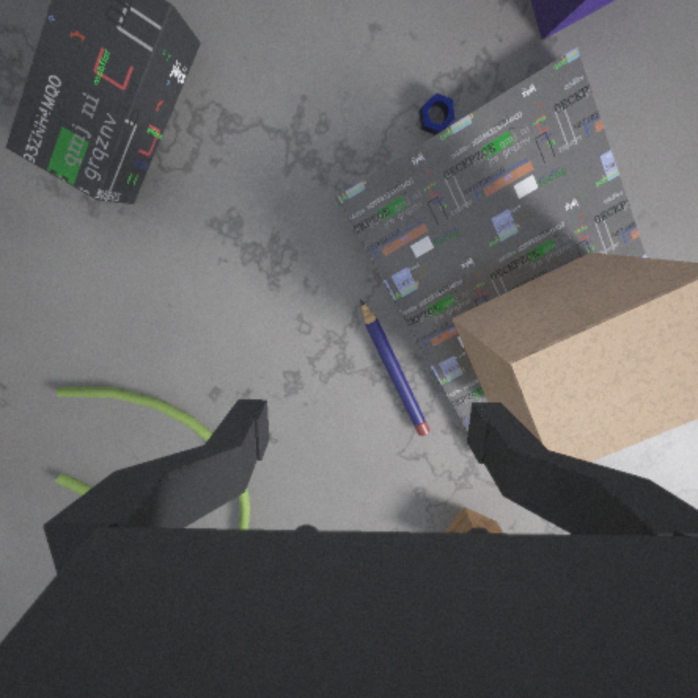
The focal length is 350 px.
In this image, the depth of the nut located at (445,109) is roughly 0.180 m.
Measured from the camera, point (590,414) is 0.152 m away.
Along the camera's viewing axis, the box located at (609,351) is 0.142 m out.
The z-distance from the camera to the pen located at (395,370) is 0.224 m.
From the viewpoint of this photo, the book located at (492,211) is 0.192 m away.
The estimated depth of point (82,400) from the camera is 0.234 m.
